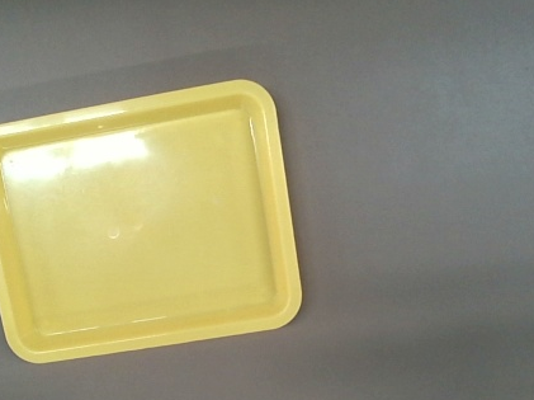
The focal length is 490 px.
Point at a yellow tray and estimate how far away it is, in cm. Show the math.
Position in the image: (135, 216)
Edges: (115, 103), (156, 346)
Span in the image = sqrt((156 - 115)^2 + (346 - 103)^2) = 246 px
True span ≈ 26.5 cm
Depth = focal length * true span / span in the image = 490 * 26.5 / 246 = 52.8 cm
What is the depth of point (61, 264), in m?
0.57
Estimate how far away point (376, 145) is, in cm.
52.8
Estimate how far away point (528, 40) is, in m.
0.51
